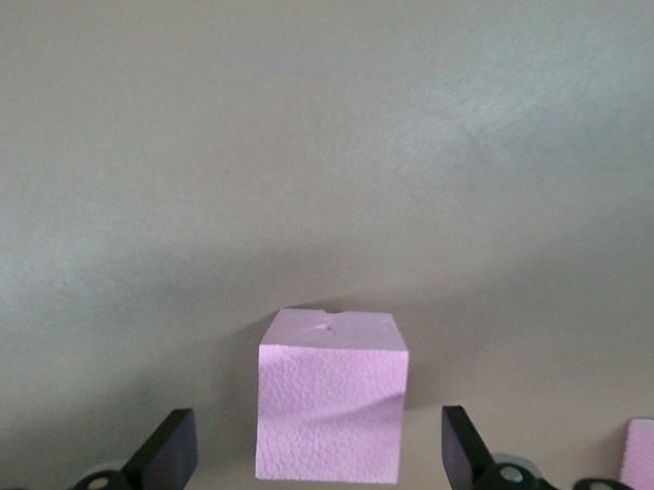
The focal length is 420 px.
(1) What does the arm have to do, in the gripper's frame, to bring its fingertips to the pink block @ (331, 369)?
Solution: right by 4 mm, up by 16 mm and forward by 5 mm
